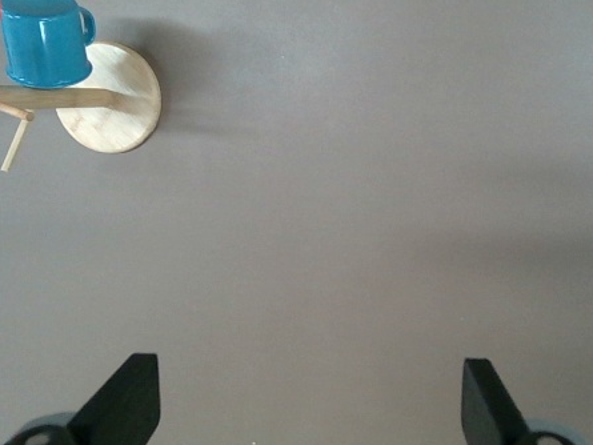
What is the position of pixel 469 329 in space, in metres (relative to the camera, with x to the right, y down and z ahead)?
(0.212, 0.131, 0.622)

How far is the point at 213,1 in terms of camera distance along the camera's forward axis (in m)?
0.59

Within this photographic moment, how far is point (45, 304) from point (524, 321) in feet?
2.02

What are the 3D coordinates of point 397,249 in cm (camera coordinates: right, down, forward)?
(12.2, 3.3, 61.5)

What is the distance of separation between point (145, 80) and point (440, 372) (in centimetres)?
50.2

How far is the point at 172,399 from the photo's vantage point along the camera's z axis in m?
0.72

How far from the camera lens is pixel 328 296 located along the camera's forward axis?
2.117ft

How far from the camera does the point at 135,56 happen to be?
60.8cm

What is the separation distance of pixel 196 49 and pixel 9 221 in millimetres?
337

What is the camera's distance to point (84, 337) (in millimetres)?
721

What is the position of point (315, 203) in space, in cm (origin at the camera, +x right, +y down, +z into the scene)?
(2.3, -2.4, 62.1)

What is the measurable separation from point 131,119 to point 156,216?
0.12 metres

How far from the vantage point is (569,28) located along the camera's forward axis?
52.3 centimetres

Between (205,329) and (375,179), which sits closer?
(375,179)

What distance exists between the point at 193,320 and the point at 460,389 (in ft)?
1.15

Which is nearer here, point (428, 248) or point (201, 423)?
point (428, 248)

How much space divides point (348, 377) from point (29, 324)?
0.43 meters

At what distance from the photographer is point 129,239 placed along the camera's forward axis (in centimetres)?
67.6

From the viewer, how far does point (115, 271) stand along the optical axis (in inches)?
27.18

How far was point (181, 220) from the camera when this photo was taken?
0.66 metres

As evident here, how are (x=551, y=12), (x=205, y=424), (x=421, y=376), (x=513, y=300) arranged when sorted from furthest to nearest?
(x=205, y=424) → (x=421, y=376) → (x=513, y=300) → (x=551, y=12)

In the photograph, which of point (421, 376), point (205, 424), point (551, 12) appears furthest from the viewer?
point (205, 424)

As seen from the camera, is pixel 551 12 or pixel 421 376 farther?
pixel 421 376
